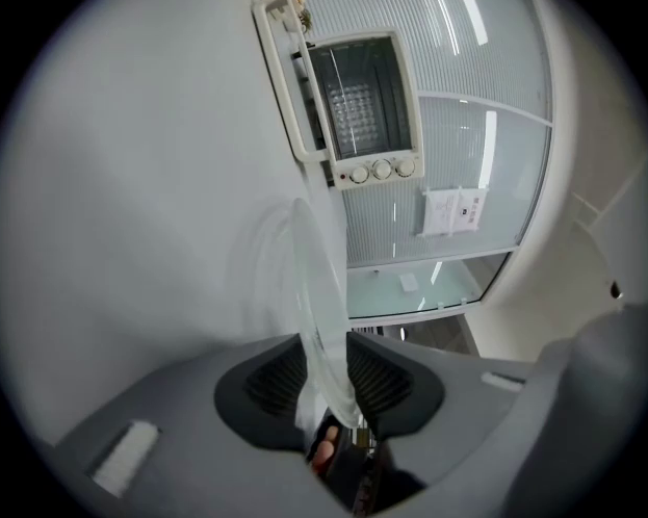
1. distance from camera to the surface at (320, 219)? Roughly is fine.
Somewhere near 30cm.
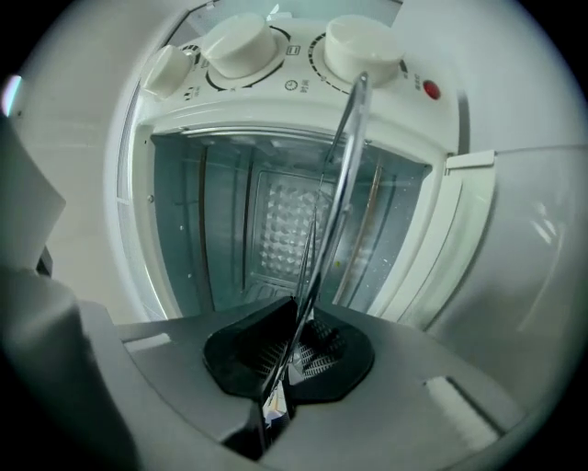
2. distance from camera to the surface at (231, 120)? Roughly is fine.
Somewhere near 6cm.
